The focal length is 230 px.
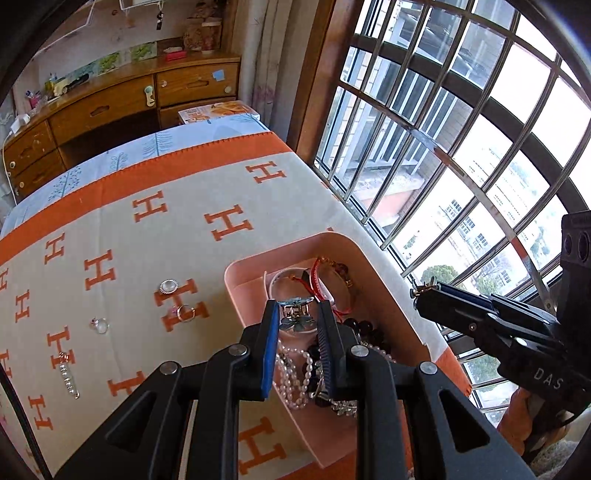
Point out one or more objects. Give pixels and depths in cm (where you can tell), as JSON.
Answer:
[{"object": "round brooch", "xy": [169, 286], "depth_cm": 20.4}, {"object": "barred window", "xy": [443, 148]}, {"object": "ring", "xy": [185, 313]}, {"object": "orange-and-cream blanket", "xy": [166, 240], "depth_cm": 23.2}, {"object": "pearl strand", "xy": [292, 373]}, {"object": "pearl pin", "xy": [65, 372]}]

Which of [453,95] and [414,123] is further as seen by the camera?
[414,123]

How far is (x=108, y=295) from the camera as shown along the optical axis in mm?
181

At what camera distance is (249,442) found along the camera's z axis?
14.0 centimetres

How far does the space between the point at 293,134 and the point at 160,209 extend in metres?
0.719

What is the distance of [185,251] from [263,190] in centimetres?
13.3

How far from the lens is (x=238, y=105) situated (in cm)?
68.2

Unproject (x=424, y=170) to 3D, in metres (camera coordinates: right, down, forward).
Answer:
(0.363, -0.225, 0.530)

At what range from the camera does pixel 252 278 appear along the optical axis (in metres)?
0.218

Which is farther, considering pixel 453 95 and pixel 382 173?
pixel 382 173

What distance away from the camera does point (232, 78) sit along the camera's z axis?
27.63 inches

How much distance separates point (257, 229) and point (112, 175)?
277mm

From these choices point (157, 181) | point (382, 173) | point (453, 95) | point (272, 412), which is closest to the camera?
point (272, 412)

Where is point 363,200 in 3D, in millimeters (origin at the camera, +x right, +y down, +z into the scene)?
(262, -189, 816)

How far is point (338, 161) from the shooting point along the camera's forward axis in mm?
799

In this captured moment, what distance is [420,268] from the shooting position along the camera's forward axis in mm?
618

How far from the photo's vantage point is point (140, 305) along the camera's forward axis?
186mm

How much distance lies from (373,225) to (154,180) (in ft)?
2.322
